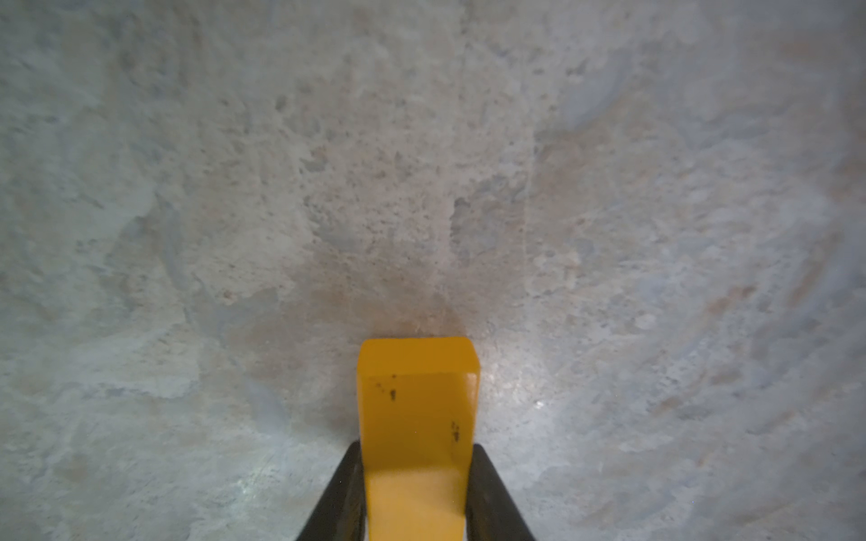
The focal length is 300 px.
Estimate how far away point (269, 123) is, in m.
0.064
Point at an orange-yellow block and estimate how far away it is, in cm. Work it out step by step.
Location: (416, 374)
Edges: (360, 439), (472, 439)
Size in pixels = 472 - 360 = 112 px
Physical size ≈ 2.7 cm
Depth = focal length * physical size / size in pixels = 300 * 2.7 / 112 = 7.2 cm
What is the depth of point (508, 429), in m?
0.096
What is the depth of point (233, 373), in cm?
8.6
